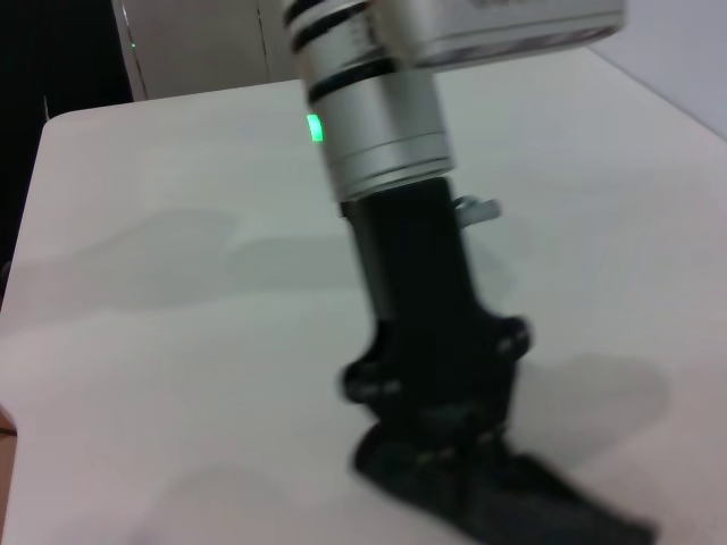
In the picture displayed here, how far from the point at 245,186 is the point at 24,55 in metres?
0.825

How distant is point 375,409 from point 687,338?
0.232 m

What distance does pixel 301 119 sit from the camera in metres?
0.663

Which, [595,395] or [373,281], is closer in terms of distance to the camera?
[373,281]

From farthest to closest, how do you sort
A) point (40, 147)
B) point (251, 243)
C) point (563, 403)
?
point (40, 147)
point (251, 243)
point (563, 403)

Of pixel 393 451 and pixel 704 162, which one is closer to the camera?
pixel 393 451

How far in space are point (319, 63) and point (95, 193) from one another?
36.0 centimetres

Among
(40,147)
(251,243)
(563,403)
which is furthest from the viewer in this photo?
(40,147)

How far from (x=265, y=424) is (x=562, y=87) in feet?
1.586

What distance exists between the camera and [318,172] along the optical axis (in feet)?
1.924

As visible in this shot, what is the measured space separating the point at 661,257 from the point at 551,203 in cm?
9.3

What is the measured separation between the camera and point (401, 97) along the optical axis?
0.270 m

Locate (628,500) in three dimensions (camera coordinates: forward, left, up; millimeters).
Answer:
(335, -124, -109)

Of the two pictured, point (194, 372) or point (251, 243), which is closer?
point (194, 372)

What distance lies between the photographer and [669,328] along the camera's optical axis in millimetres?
424

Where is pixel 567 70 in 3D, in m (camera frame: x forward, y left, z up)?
(0.723, -0.205, 0.212)

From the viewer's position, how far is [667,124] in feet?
2.046

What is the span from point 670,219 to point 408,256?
12.49 inches

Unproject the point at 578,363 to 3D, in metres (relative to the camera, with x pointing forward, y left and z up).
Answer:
(0.404, -0.121, -0.052)

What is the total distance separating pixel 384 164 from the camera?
27.0 centimetres

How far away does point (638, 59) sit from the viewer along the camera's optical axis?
0.681m

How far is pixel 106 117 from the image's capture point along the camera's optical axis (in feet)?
2.222

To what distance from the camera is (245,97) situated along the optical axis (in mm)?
706
